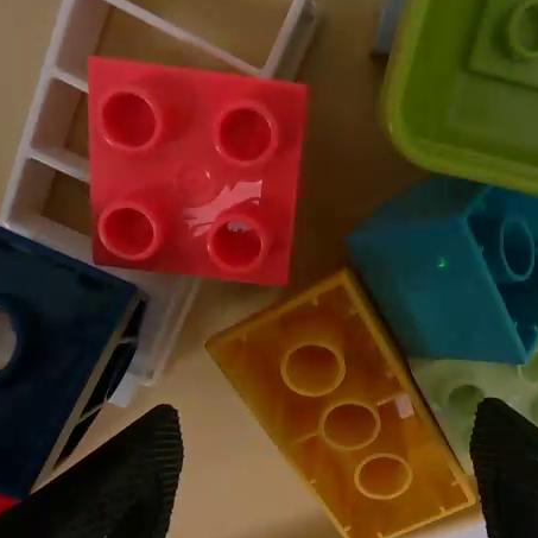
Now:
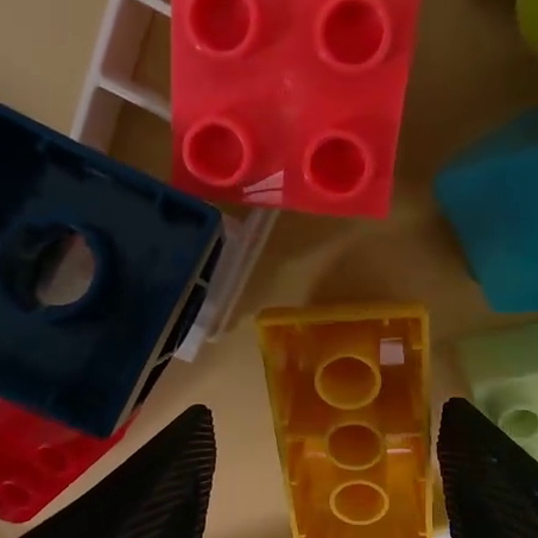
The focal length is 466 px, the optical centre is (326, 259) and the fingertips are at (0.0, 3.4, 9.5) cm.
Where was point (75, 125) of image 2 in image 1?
[8, 190]
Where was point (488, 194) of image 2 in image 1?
[388, 256]
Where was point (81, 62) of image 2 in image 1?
[16, 130]
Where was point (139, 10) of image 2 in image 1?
[68, 91]
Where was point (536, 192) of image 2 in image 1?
[425, 257]
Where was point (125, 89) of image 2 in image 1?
[56, 160]
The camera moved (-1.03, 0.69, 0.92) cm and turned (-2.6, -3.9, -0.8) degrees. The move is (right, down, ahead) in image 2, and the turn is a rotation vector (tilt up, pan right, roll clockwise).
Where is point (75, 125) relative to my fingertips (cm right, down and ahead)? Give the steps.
In image 1: (8, 190)
Lens distortion: small
Corrected for the turn = (8, 190) rotated by (2.6, 3.9, 0.8) degrees = (51, 168)
Disparity in y = 168 - 125 = 43 px
Pixels from centre = 168 - 259 = -91 px
Depth = (focal length * move down - pixels from centre * move ahead) / disparity = (466 * 0.69 - (-91) * 0.92) / 43 = (321.54 - (-83.72)) / 43 = 405.26 / 43 = 9.4 cm
Right of the camera = (x - centre x) * depth / focal length = (75 - 326) * 9.4 / 466 = -5.1 cm
Down from the camera = (y - centre y) * depth / focal length = (125 - 259) * 9.4 / 466 = -2.7 cm
From the fingertips = (right, down, depth) - fingertips = (-5.1, -2.7, 9.4) - (0.0, 3.4, 9.5) = (-5.1, -6.1, -0.1) cm
Between the fingers? no
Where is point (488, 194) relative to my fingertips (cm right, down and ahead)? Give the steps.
In image 1: (388, 256)
Lens distortion: small
Corrected for the turn = (388, 256) rotated by (2.6, 3.9, 0.8) degrees = (421, 236)
Disparity in x = 421 - 488 = -67 px
Pixels from centre = 421 - 326 = 95 px
Depth = (focal length * move right - pixels from centre * move ahead) / disparity = (466 * (-1.03) - 95 * 0.92) / (-67) = (-479.98 - 87.4) / (-67) = -567.38 / (-67) = 8.5 cm
Right of the camera = (x - centre x) * depth / focal length = (488 - 326) * 8.5 / 466 = 3.0 cm
Down from the camera = (y - centre y) * depth / focal length = (194 - 259) * 8.5 / 466 = -1.2 cm
From the fingertips = (right, down, depth) - fingertips = (3.0, -1.2, 8.5) - (0.0, 3.4, 9.5) = (3.0, -4.6, -1.0) cm
Between the fingers? no
